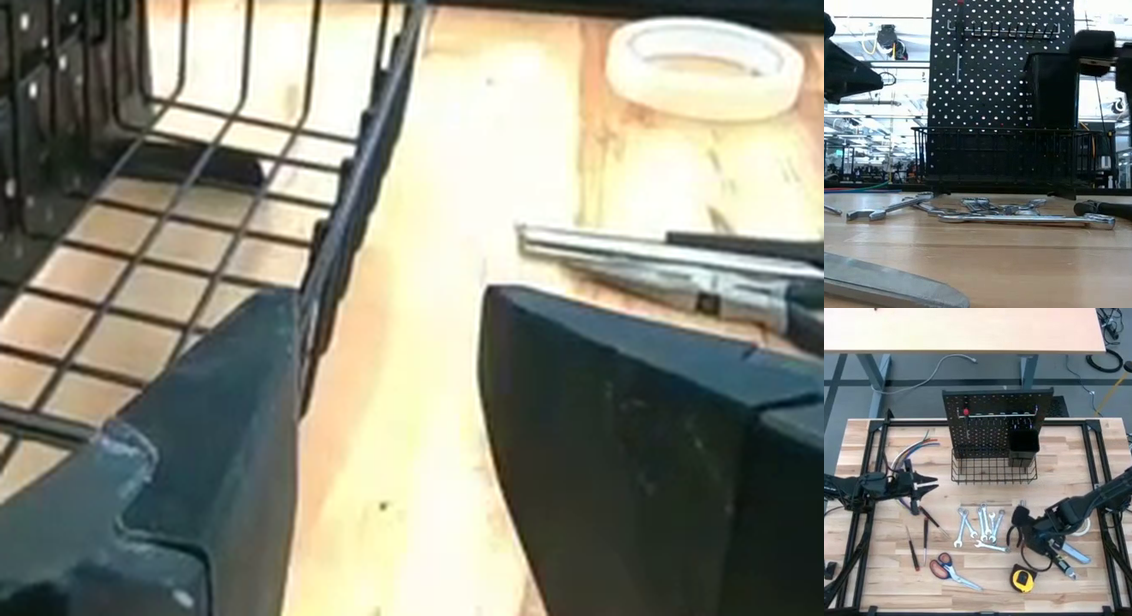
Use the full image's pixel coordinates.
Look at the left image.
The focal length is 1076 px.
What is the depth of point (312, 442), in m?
0.346
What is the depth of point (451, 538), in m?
0.310
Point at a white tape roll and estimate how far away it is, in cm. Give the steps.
Position in the image: (719, 70)
Endpoints: (606, 57), (803, 82)
Apparent span = √((803 - 606)² + (82 - 57)²) = 199 px
True span ≈ 10.1 cm
Distance = focal length × true span / apparent span = 1076 × 10.1 / 199 = 54.6 cm
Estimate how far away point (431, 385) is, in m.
0.370
